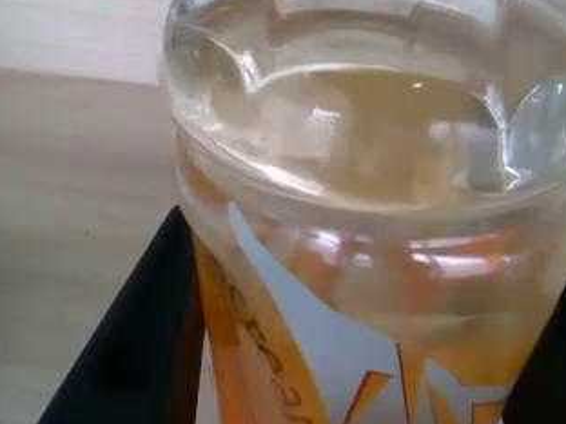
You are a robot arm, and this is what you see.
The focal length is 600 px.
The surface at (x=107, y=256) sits 0.309 m from the camera.
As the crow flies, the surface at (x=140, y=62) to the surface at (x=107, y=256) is 0.218 m.
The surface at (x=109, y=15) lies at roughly 0.459 m from the camera.
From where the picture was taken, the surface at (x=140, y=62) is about 0.475 m away.
